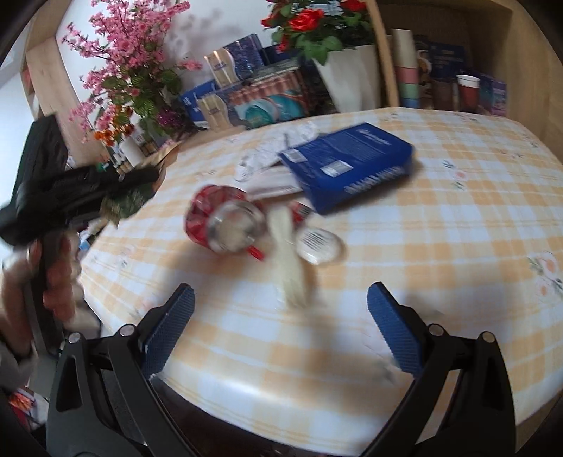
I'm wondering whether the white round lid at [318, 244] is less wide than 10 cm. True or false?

True.

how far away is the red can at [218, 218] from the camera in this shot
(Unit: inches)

8.3 in.

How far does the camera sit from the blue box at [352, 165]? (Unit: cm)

22.5 cm.

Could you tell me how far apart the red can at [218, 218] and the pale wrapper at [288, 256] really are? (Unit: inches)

3.2 in.

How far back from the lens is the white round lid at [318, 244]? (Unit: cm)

20.1 cm.

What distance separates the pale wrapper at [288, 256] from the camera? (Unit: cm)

21.7 cm.

